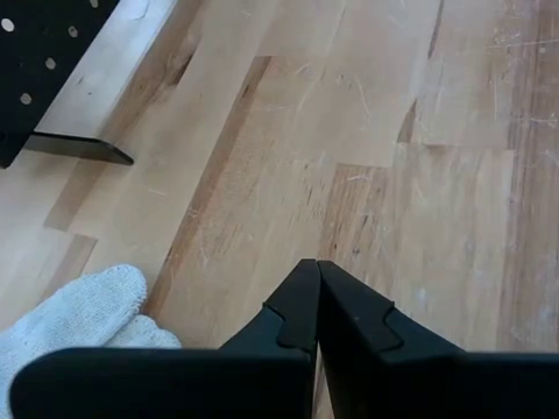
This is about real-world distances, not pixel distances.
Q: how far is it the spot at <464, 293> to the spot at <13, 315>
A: roughly 20.3cm
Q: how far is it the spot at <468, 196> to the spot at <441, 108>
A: roughly 4.3cm
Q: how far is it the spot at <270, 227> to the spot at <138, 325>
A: roughly 6.7cm
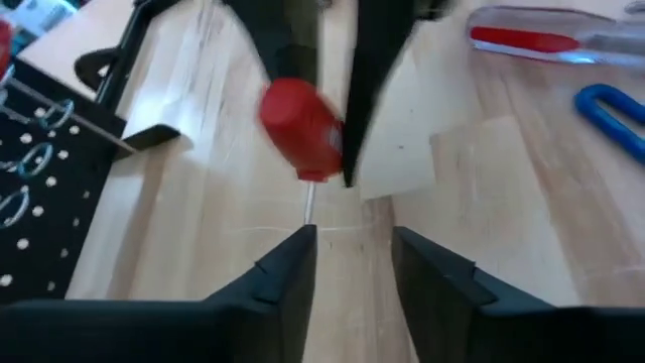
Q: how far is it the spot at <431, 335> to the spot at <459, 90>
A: roughly 16.3cm
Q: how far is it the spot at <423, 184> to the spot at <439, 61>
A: roughly 9.1cm
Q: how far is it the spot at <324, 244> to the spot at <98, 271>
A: roughly 22.5cm
